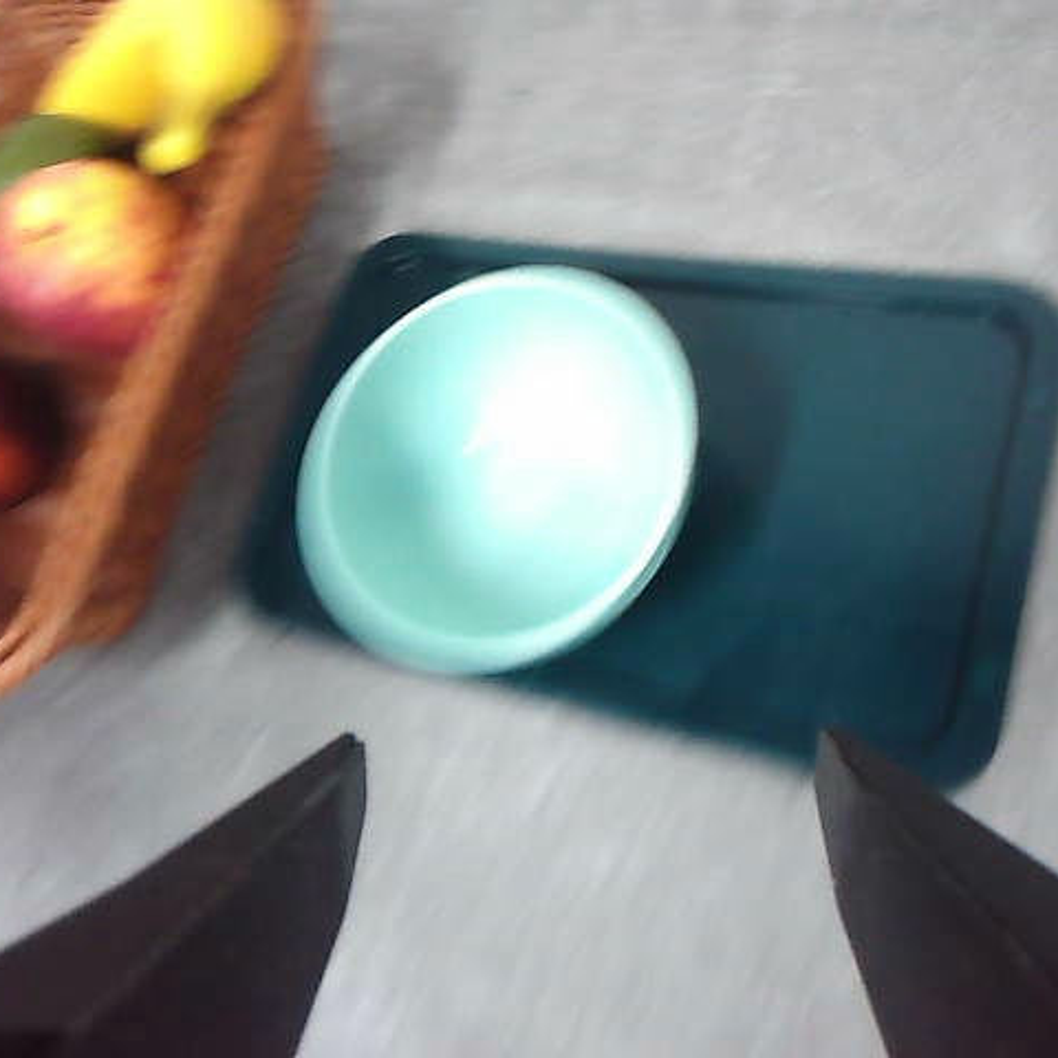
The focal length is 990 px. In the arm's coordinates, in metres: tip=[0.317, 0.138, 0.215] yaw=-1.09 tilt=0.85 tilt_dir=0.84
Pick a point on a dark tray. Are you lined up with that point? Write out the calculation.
Dark tray: at (840, 585)
Going straight down, the gripper lands at: (824, 876)
Offset right in the picture ≈ 0.013 m
Offset up in the picture ≈ 0.083 m
Picture right, in the arm's axes = (cos(yaw), sin(yaw)) = (cos(-1.09), sin(-1.09)) = (0.462, -0.887)
Picture up, in the arm's axes = (-sin(yaw), cos(yaw)) = (0.887, 0.462)
Move = offset right × picture right + offset up × picture up = 0.013 × (0.462, -0.887) + 0.083 × (0.887, 0.462) = (0.080, 0.027) m
New position = tip + move = (0.317, 0.138) + (0.080, 0.027) = (0.397, 0.165) m
Distance to move = √(0.080² + 0.027²) = 0.084 m
Lined up (within 0.02 m)? 0.084 ≥ 0.02, so no
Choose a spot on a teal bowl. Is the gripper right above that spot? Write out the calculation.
Teal bowl: at (503, 450)
Going straight down, the gripper lands at: (824, 876)
Offset right in the picture ≈ -0.095 m
Offset up in the picture ≈ 0.140 m
Picture right, in the arm's axes = (cos(yaw), sin(yaw)) = (cos(-1.09), sin(-1.09)) = (0.462, -0.887)
Picture up, in the arm's axes = (-sin(yaw), cos(yaw)) = (0.887, 0.462)
Move = offset right × picture right + offset up × picture up = -0.095 × (0.462, -0.887) + 0.140 × (0.887, 0.462) = (0.080, 0.149) m
New position = tip + move = (0.317, 0.138) + (0.080, 0.149) = (0.397, 0.287) m
Distance to move = √(0.080² + 0.149²) = 0.169 m
Lined up (within 0.02 m)? 0.169 ≥ 0.02, so no
